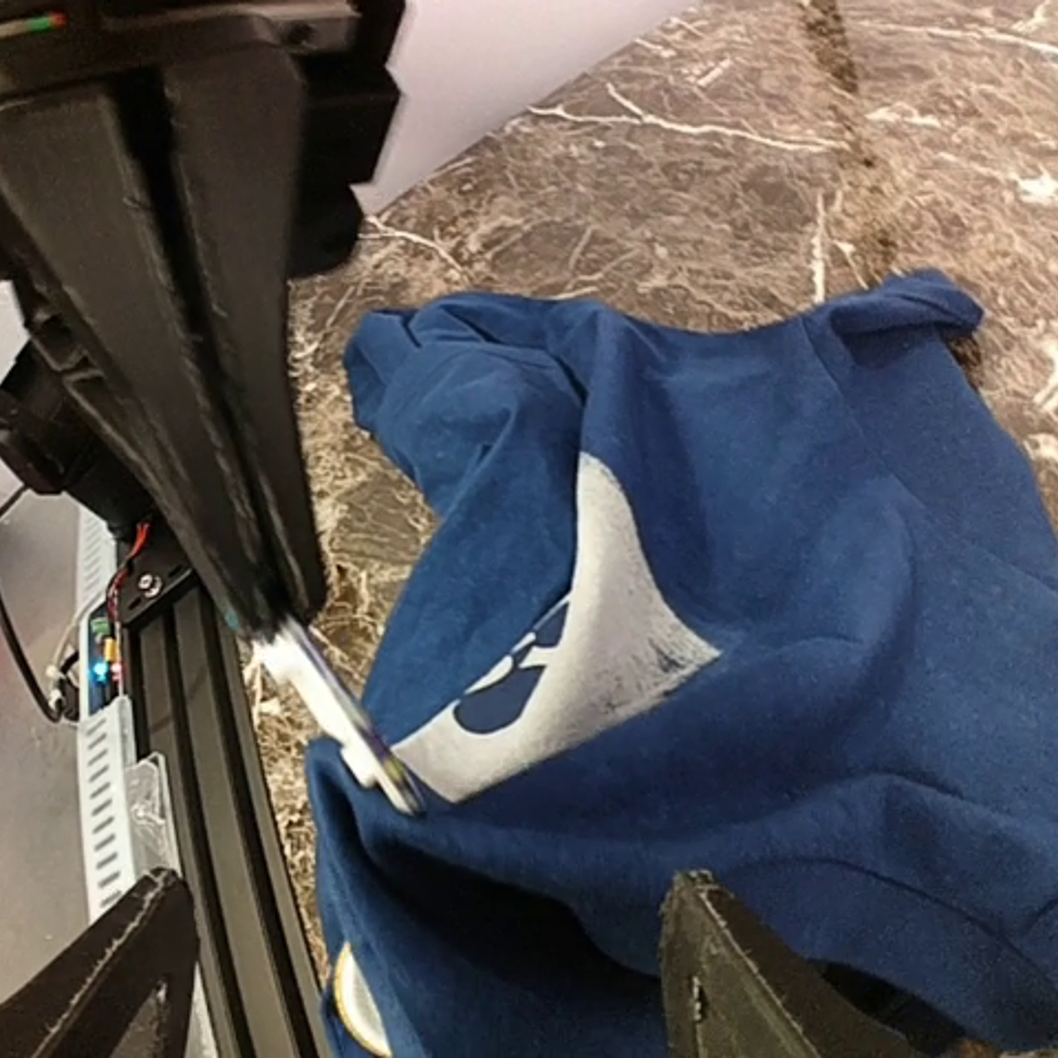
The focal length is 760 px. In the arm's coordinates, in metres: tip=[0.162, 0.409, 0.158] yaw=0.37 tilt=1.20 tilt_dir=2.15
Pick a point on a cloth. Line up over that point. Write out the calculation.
Cloth: pixel (741, 605)
Where the gripper would land: (662, 978)
Offset right in the image ~ 0.047 m
Offset up in the image ~ 0.101 m
Image right, in the arm's axes = (cos(yaw), sin(yaw)) = (cos(0.37), sin(0.37)) = (0.932, 0.362)
Image up, in the arm's axes = (-sin(yaw), cos(yaw)) = (-0.362, 0.932)
Move = offset right * image right + offset up * image up = 0.047 * (0.932, 0.362) + 0.101 * (-0.362, 0.932) = (0.007, 0.111) m
Goal = tip + move = (0.162, 0.409) + (0.007, 0.111) = (0.169, 0.520) m
Length of the move = sqrt(0.007**2 + 0.111**2) = 0.111 m
Already lined up (within 0.02 m)? 0.111 >= 0.02, so no
